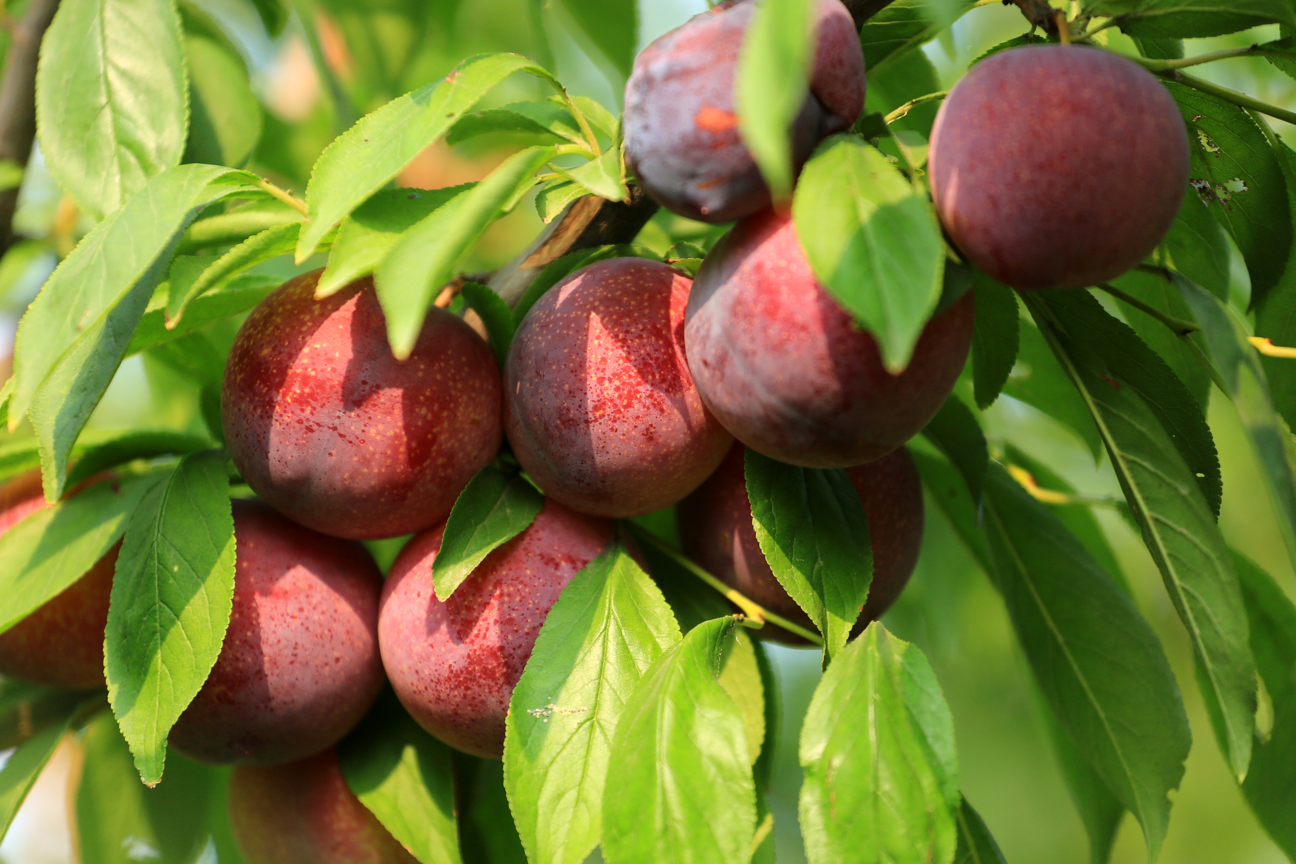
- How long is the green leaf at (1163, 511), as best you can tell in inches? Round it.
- 4 inches.
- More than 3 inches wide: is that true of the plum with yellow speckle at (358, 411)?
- No.
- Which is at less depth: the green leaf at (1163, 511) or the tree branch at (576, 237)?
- The green leaf.
